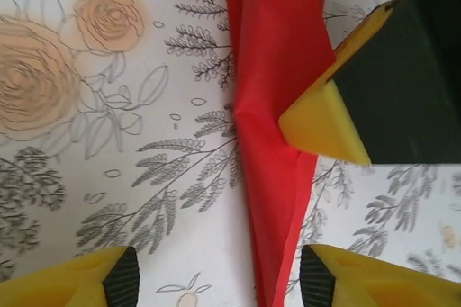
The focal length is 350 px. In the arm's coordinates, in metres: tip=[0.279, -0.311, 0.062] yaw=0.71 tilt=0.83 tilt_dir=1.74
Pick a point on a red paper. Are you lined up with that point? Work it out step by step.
Red paper: at (283, 48)
Where the gripper would land if lowered vertically: (158, 247)
Offset right in the picture ≈ 0.044 m
Offset up in the picture ≈ 0.081 m
Picture right, in the arm's axes = (cos(yaw), sin(yaw)) = (cos(0.71), sin(0.71)) = (0.758, 0.652)
Picture up, in the arm's axes = (-sin(yaw), cos(yaw)) = (-0.652, 0.758)
Move = offset right * picture right + offset up * picture up = 0.044 * (0.758, 0.652) + 0.081 * (-0.652, 0.758) = (-0.019, 0.090) m
Goal = tip + move = (0.279, -0.311) + (-0.019, 0.090) = (0.260, -0.221) m
Length of the move = sqrt((-0.019)^2 + 0.090^2) = 0.092 m
Lined up (within 0.02 m)? 0.092 >= 0.02, so no
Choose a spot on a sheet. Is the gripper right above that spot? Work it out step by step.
Sheet: at (78, 133)
Where the gripper would land if lowered vertically: (158, 247)
Offset right in the picture ≈ -0.032 m
Offset up in the picture ≈ 0.041 m
Picture right, in the arm's axes = (cos(yaw), sin(yaw)) = (cos(0.71), sin(0.71)) = (0.758, 0.652)
Picture up, in the arm's axes = (-sin(yaw), cos(yaw)) = (-0.652, 0.758)
Move = offset right * picture right + offset up * picture up = -0.032 * (0.758, 0.652) + 0.041 * (-0.652, 0.758) = (-0.051, 0.010) m
Goal = tip + move = (0.279, -0.311) + (-0.051, 0.010) = (0.228, -0.301) m
Length of the move = sqrt((-0.051)^2 + 0.010^2) = 0.052 m
Lined up (within 0.02 m)? 0.052 >= 0.02, so no
